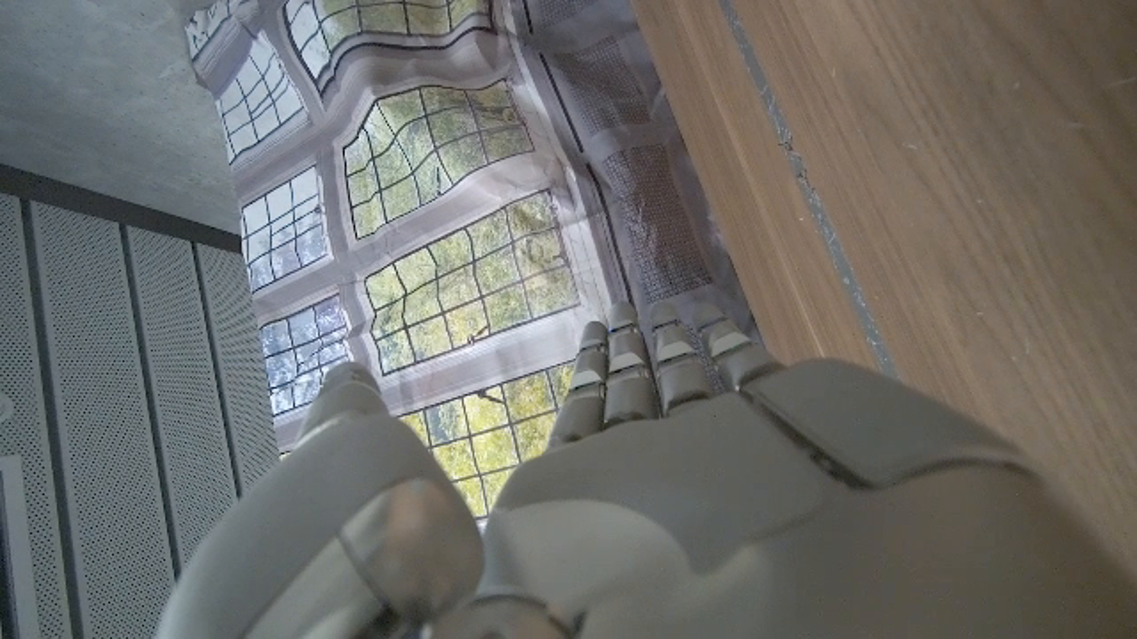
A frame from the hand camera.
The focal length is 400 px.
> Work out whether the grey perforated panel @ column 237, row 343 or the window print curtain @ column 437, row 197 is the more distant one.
grey perforated panel
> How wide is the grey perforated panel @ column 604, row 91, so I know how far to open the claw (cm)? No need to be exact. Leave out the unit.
10
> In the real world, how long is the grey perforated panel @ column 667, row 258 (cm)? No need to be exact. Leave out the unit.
20
